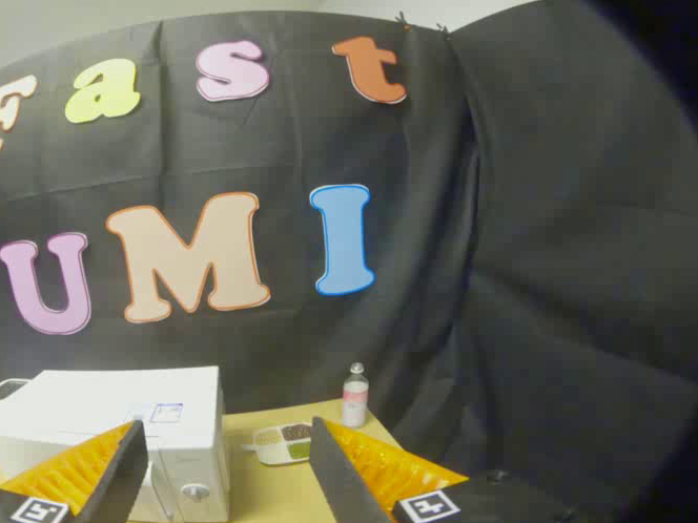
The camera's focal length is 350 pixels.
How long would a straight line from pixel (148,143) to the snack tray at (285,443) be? 34.8 inches.
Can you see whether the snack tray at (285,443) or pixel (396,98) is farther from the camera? Pixel (396,98).
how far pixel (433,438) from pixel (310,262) 31.6 inches.
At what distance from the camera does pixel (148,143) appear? 26.1 inches.
